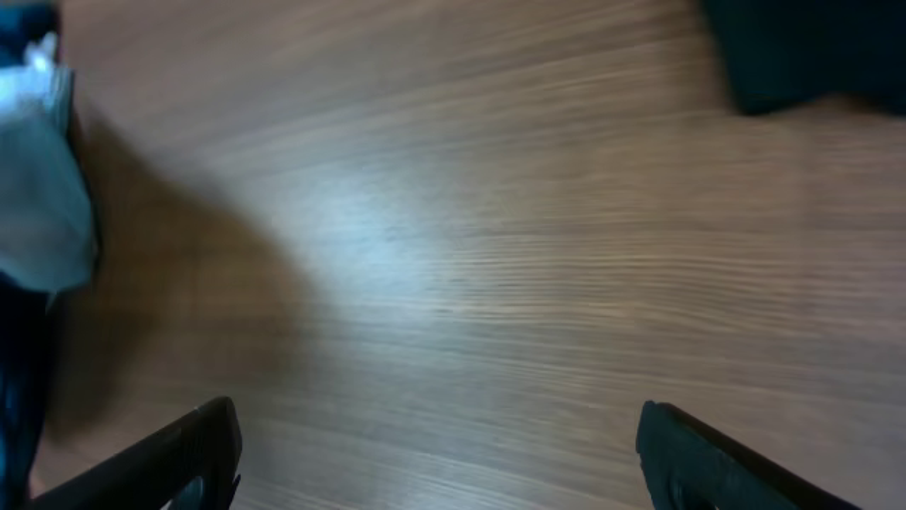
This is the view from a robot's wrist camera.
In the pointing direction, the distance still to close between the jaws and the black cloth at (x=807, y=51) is 142 mm.
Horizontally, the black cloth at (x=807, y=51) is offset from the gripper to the right.
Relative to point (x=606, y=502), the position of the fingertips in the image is higher.
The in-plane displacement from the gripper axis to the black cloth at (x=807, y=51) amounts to 153 mm right and 69 mm up.
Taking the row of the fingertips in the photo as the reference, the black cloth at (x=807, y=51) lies above it.
